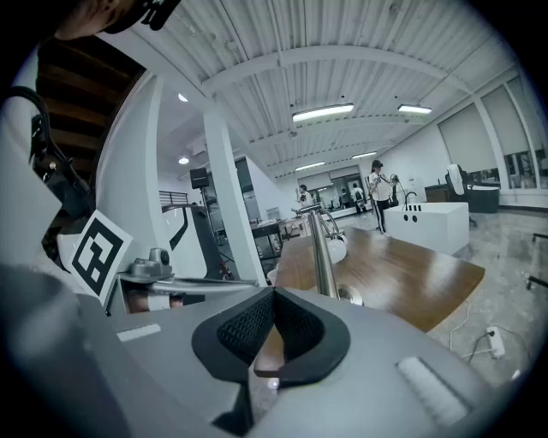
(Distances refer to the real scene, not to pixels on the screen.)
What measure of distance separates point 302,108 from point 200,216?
8.726 feet

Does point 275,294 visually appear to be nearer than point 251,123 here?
Yes

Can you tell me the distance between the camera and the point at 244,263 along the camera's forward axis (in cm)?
151.9

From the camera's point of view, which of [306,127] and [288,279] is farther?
[306,127]

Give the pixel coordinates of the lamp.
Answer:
(323,254)

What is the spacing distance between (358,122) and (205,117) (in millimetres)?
3504

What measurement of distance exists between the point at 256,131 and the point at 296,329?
324.0cm

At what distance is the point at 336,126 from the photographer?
2.648 meters

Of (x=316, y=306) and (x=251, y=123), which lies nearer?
(x=316, y=306)

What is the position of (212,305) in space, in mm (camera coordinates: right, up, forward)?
(-38, -52, 67)

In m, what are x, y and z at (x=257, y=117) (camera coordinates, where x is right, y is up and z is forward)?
(-0.317, 1.989, 2.086)

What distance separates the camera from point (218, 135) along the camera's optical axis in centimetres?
137.3

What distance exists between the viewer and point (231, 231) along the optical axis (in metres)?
1.485

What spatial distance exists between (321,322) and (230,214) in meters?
1.509

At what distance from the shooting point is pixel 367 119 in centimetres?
241.7

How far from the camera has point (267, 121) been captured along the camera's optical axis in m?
2.285

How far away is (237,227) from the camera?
147.2 centimetres

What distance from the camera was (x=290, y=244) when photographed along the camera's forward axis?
1.064 metres
